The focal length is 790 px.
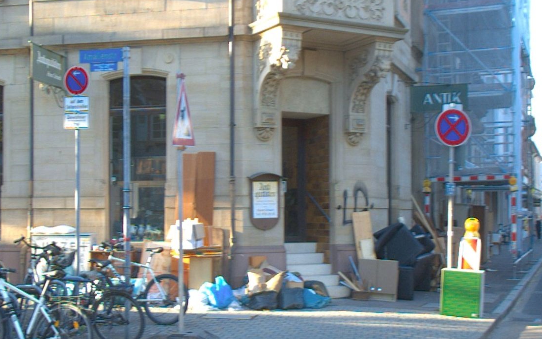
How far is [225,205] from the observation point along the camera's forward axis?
14.0 m

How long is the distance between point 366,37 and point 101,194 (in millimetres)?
5497

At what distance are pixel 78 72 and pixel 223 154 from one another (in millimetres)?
3184

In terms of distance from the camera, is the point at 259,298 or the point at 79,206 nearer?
the point at 259,298

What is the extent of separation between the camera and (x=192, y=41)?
46.4 ft

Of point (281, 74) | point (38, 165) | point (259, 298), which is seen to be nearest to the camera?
point (259, 298)

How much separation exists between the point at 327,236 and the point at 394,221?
10.0ft

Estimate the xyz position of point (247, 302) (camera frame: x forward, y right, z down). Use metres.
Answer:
(13.16, -0.40, 2.11)

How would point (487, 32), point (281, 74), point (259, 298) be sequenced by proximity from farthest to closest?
point (487, 32), point (281, 74), point (259, 298)

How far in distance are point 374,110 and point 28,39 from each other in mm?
6653

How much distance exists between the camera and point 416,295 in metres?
15.2

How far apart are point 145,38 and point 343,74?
3745mm

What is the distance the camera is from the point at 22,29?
15.0 meters

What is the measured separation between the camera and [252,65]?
46.3ft

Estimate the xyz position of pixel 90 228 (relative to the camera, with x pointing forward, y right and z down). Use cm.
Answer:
(1442, -331, 103)

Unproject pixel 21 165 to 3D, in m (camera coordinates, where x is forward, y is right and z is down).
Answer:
(14.87, -4.71, -0.07)

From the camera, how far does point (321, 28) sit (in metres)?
13.5

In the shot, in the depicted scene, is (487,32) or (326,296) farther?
(487,32)

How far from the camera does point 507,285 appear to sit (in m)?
17.7

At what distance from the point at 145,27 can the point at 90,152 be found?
2.39 meters

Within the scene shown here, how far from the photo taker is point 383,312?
40.3 feet

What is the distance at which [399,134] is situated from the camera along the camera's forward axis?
701 inches

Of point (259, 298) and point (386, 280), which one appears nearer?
point (259, 298)
